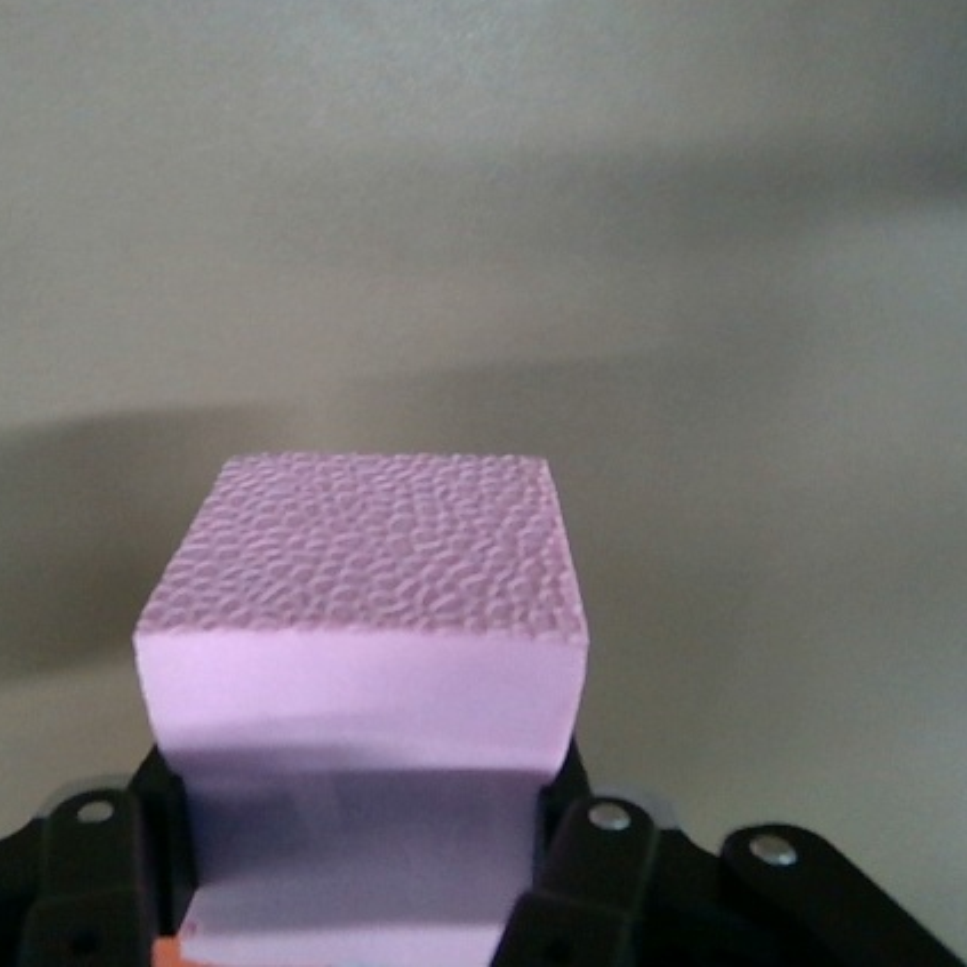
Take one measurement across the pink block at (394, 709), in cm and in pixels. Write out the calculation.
Actual size ≈ 5.7 cm
Endpoints: (149, 709), (574, 709)
Apparent size = 574 − 149 = 425 px
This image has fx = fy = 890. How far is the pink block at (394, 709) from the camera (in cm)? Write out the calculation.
Distance = focal length × actual size ÷ apparent size = 890 × 5.7 ÷ 425 = 11.9 cm
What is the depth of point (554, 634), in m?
0.115
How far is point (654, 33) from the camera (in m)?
0.259
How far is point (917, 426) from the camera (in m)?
0.343
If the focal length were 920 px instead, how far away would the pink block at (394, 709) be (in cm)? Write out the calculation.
Distance = focal length × actual size ÷ apparent size = 920 × 5.7 ÷ 425 = 12.3 cm
